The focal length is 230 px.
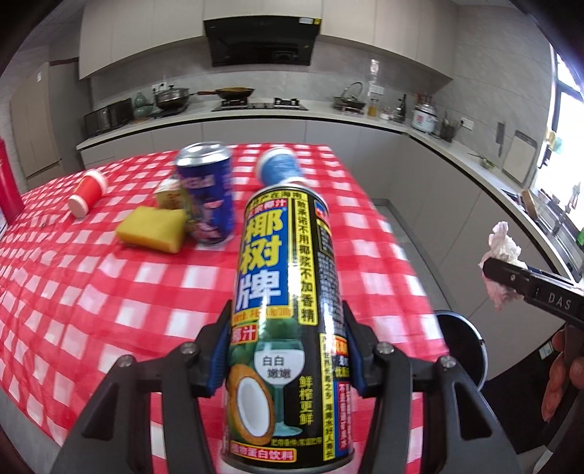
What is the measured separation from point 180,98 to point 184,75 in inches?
14.43

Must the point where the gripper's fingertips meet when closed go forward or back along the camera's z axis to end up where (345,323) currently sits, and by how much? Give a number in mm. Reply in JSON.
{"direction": "back", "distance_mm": 40}

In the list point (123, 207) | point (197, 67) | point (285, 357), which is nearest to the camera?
point (285, 357)

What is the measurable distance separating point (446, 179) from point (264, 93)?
173.3 cm

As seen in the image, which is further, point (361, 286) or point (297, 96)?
point (297, 96)

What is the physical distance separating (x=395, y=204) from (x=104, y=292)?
2144mm

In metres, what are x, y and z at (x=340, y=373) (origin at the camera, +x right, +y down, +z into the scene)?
(0.020, 0.045, 0.070)

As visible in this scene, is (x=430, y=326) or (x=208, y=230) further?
(x=208, y=230)

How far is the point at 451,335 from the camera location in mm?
435

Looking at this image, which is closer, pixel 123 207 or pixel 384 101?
pixel 123 207

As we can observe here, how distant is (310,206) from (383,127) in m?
1.901

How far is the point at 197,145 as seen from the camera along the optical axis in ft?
0.700

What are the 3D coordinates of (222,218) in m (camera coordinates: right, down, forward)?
(-0.070, -0.033, 0.240)

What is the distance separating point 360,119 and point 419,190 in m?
0.732

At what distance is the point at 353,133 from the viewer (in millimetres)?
1547

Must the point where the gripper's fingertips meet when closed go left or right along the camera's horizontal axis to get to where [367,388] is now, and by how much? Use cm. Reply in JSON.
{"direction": "right", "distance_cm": 2.8}

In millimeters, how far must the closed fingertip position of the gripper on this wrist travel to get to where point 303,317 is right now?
54

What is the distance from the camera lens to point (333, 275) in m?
0.098

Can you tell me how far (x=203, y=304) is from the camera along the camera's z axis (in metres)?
0.201

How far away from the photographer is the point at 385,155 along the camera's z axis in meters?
1.680

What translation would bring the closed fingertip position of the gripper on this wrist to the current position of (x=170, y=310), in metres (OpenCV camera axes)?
(-0.112, 0.026, 0.062)

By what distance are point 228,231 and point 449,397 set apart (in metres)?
0.256

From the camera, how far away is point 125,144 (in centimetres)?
138.4

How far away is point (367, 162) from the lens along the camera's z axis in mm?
1734

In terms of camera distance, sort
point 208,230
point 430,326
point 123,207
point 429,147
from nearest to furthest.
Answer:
point 430,326
point 208,230
point 123,207
point 429,147

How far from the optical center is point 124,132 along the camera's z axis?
132.4 centimetres

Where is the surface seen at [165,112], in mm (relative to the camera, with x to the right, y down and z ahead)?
(-1033, -1175, 1457)
